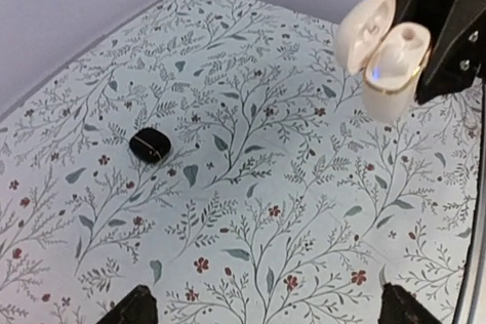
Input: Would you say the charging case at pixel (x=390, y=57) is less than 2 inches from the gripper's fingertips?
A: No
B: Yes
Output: A
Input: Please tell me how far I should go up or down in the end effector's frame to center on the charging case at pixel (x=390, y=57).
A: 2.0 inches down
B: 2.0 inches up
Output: B
